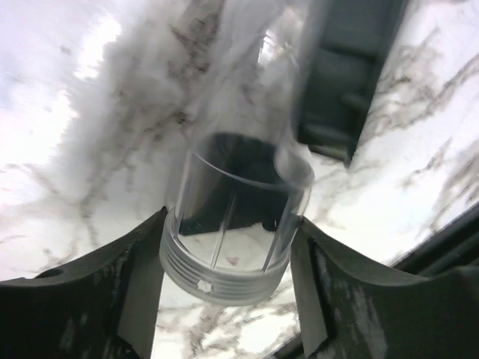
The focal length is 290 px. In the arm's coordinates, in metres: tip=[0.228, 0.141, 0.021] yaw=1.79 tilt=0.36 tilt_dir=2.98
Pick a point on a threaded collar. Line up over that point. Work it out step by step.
Threaded collar: at (224, 287)
Where the gripper would land: (229, 219)
Error right in the picture ≈ -0.006 m
Error up in the picture ≈ -0.007 m
Picture right, in the arm's axes = (cos(yaw), sin(yaw)) = (cos(1.79), sin(1.79)) = (-0.217, 0.976)
Picture up, in the arm's axes = (-sin(yaw), cos(yaw)) = (-0.976, -0.217)
Move = error right · picture right + error up · picture up = -0.006 · (-0.217, 0.976) + (-0.007) · (-0.976, -0.217) = (0.008, -0.004) m
New position = tip + move = (0.228, 0.141) + (0.008, -0.004) = (0.236, 0.137) m
Distance to move = √(0.008² + (-0.004)²) = 0.009 m
Lined up before the move (within 0.02 m)? 0.009 < 0.02, so yes
